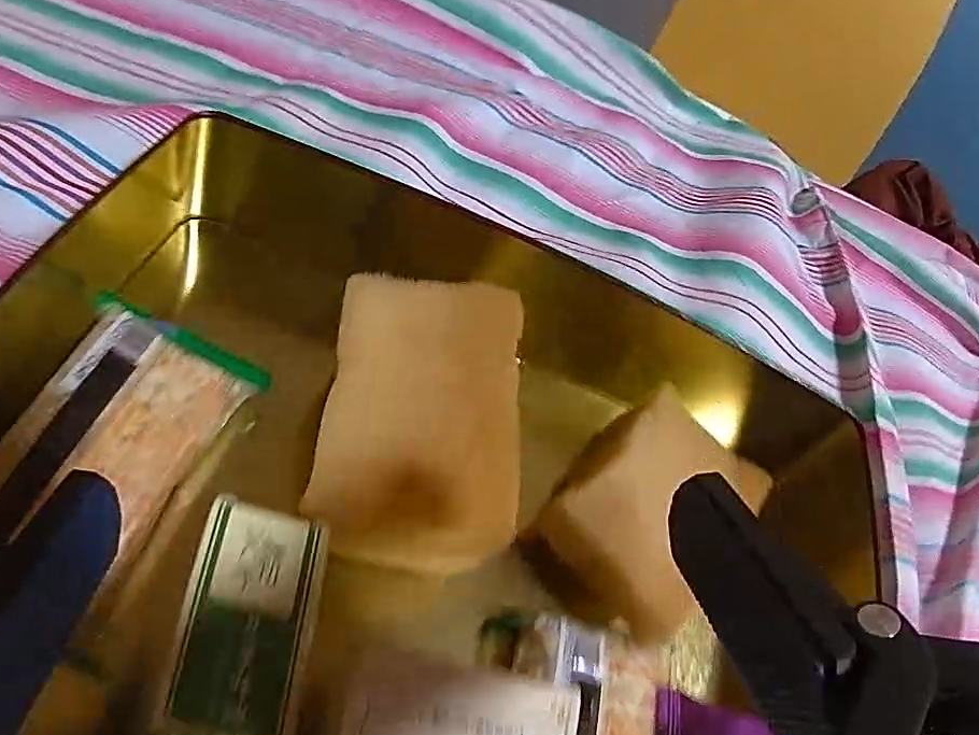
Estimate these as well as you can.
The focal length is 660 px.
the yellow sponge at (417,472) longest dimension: 79 millimeters.
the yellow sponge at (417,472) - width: 53 millimeters.
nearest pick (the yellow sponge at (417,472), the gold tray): The yellow sponge.
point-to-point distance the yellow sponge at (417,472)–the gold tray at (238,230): 122 millimeters.
